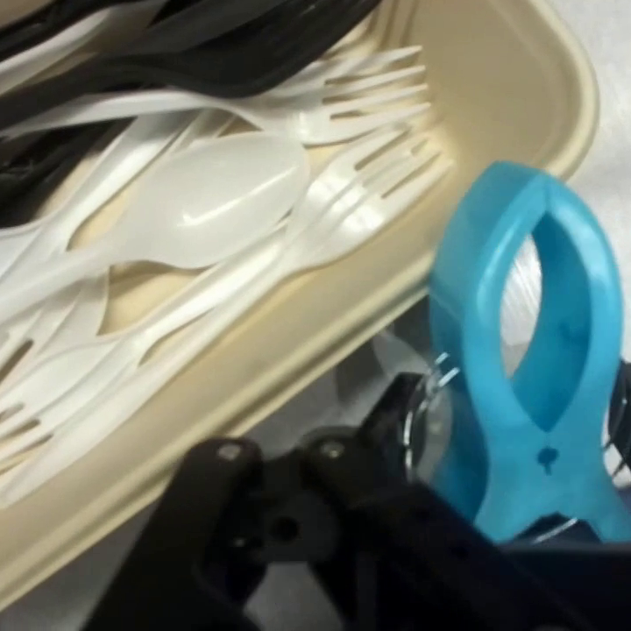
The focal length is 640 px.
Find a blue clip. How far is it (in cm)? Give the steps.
Location: (521, 471)
Edges: (533, 169), (538, 519)
Span in the image = √((538 − 533)² + (519 − 169)²) = 350 px
Real span ≈ 6.8 cm
Depth = focal length × real span ÷ span in the image = 640 × 6.8 ÷ 350 = 12.4 cm
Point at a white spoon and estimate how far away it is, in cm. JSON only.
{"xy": [190, 222], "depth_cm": 16.5}
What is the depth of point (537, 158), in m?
0.145
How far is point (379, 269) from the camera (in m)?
0.149
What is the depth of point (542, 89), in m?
0.144
